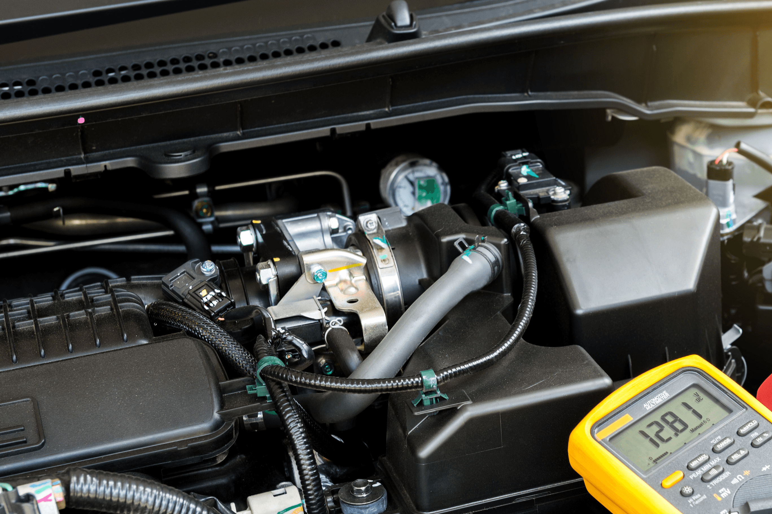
1. What distance separates the corrugated black hose near [447, 372] from the camera?
About 72.6 centimetres.
2. Looking at this photo, what's the depth of the grey plastic tube near [408, 334]?
About 76.0 centimetres.
3. Quick check: how far is the corrugated black hose near [447, 372] from the grey plastic tube near [408, 334]?
About 4.7 centimetres.
